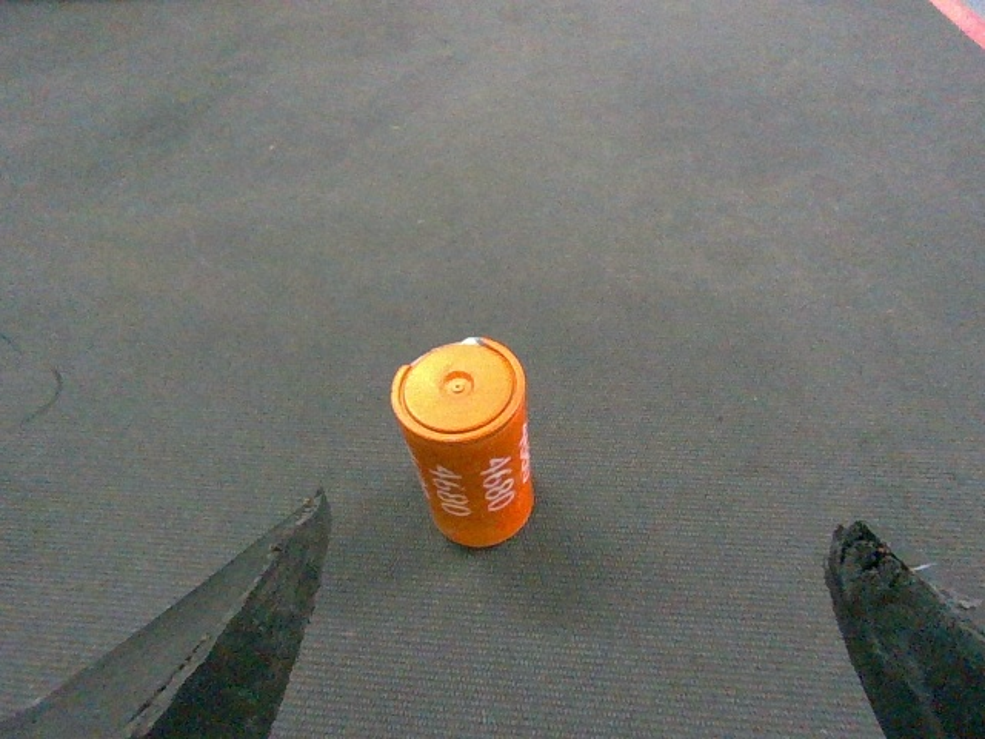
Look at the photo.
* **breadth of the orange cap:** 4 centimeters
